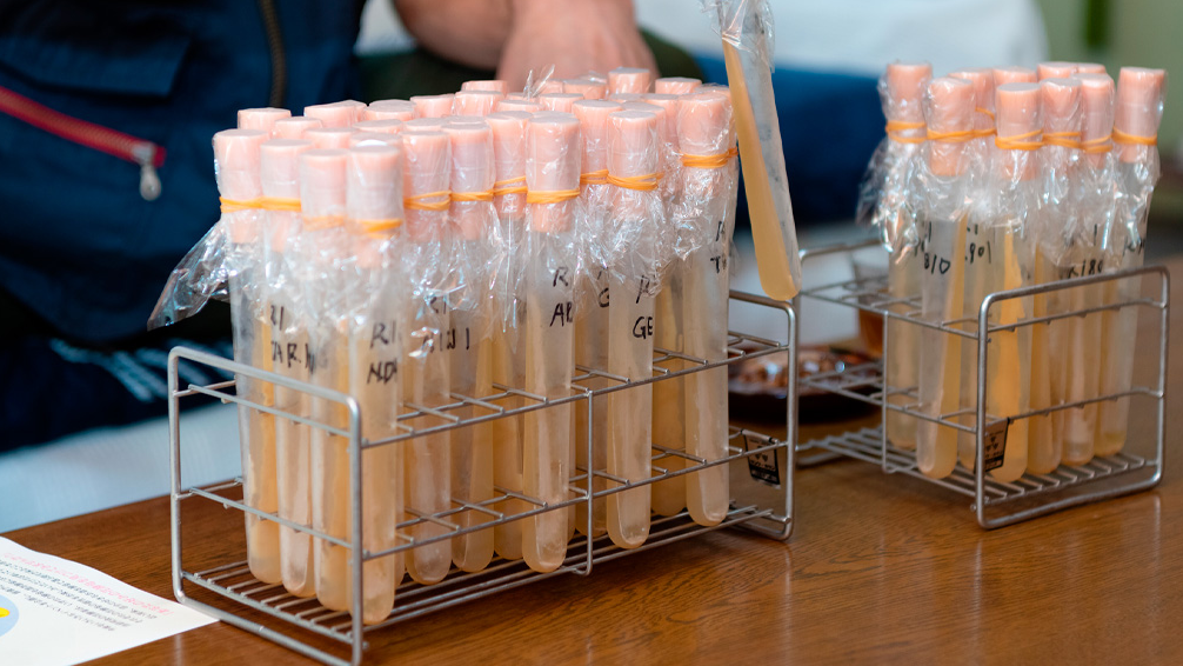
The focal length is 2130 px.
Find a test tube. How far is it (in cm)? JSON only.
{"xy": [376, 360], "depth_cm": 86.3}
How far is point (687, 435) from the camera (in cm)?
97.8
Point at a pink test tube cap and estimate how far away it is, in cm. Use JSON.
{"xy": [508, 157], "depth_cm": 89.7}
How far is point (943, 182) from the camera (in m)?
1.03
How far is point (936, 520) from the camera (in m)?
1.03
